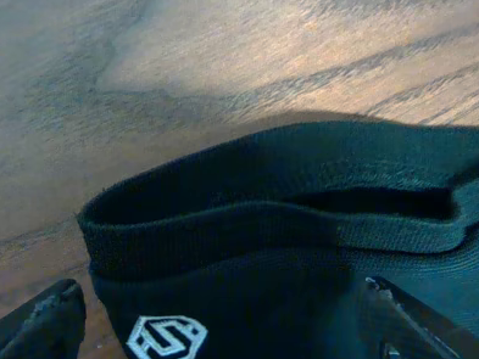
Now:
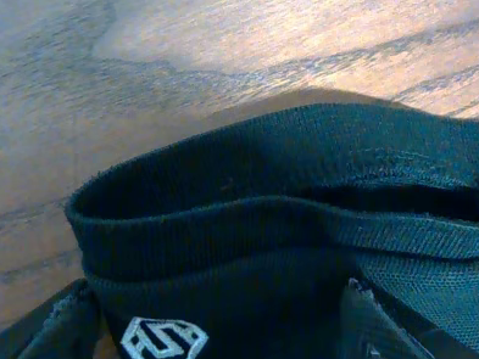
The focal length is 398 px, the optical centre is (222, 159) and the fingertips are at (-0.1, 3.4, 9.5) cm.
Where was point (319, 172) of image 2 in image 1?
[298, 181]
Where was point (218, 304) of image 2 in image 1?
[216, 300]
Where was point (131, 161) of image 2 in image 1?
[136, 176]
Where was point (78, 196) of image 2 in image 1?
[90, 207]
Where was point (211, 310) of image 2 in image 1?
[209, 305]
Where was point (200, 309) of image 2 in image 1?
[199, 305]
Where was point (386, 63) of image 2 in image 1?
[362, 79]
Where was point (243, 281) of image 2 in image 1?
[237, 281]
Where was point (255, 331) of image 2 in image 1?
[251, 325]
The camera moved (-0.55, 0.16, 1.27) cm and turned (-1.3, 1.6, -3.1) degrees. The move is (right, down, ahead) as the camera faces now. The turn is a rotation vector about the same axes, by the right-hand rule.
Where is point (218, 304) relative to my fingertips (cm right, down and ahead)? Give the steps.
Match in image 1: (216, 300)
Lens distortion: small
Corrected for the turn = (216, 300) rotated by (1.3, -1.6, 3.1) degrees = (198, 289)
Disparity in x = 198 − 218 = -20 px
Pixels from centre = 198 − 222 = -24 px
Depth = (focal length × move right − pixels from centre × move ahead) / disparity = (398 × (-0.55) − (-24) × 1.27) / (-20) = (-218.9 − (-30.48)) / (-20) = -188.42 / (-20) = 9.4 cm
Right of the camera = (x − centre x) × depth / focal length = (218 − 222) × 9.4 / 398 = -0.1 cm
Down from the camera = (y − centre y) × depth / focal length = (304 − 159) × 9.4 / 398 = 3.4 cm
From the fingertips = (right, down, depth) − fingertips = (-0.1, 3.4, 9.4) − (-0.1, 3.4, 9.5) = (0.0, 0.0, -0.1) cm
If I closed now, would that point be between the fingertips? yes
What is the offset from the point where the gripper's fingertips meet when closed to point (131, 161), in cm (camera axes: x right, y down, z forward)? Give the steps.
Match in image 1: (136, 176)
Lens distortion: small
Corrected for the turn = (136, 176) rotated by (1.3, -1.6, 3.1) degrees = (124, 162)
Disparity in x = 124 − 131 = -7 px, too small to triangulate
Depth by eye ≈ 9.9 cm
Right of the camera = (x − centre x) × depth / focal length = (131 − 222) × 9.9 / 398 = -2.3 cm
Down from the camera = (y − centre y) × depth / focal length = (161 − 159) × 9.9 / 398 = 0.0 cm
From the fingertips = (right, down, depth) − fingertips = (-2.3, 0.0, 9.9) − (-0.1, 3.4, 9.5) = (-2.2, -3.4, 0.4) cm
If I closed now, would that point be between the fingertips? no
